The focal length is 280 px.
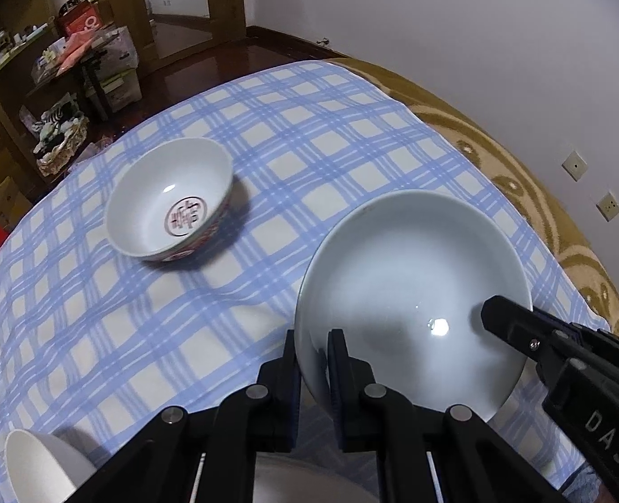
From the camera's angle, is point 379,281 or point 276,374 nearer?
point 276,374

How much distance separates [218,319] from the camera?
0.173 metres

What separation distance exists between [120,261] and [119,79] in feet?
4.441

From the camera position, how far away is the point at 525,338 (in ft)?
0.286

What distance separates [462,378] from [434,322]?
1.42 inches

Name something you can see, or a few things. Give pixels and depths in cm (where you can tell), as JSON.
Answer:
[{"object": "red-patterned bowl", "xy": [171, 203], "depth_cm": 22.8}, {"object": "white deep plate", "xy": [409, 279], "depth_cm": 14.2}, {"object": "blue checked tablecloth", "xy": [95, 325], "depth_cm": 17.2}, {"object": "white bowl", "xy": [37, 472]}]

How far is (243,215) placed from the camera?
22.9 centimetres

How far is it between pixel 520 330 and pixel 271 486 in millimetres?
165

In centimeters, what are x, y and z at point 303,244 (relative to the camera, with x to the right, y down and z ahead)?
(-0.5, -0.5, 21.4)

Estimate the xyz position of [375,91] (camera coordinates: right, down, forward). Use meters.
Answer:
(0.089, -0.222, 0.328)

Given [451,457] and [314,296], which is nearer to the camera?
[451,457]

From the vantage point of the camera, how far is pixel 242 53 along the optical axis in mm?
1416

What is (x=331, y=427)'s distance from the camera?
157mm

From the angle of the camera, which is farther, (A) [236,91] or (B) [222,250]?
(A) [236,91]

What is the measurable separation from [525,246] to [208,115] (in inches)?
15.02

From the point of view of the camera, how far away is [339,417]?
2.77 inches

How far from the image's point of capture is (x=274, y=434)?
0.063 metres

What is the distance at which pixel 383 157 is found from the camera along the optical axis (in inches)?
10.05
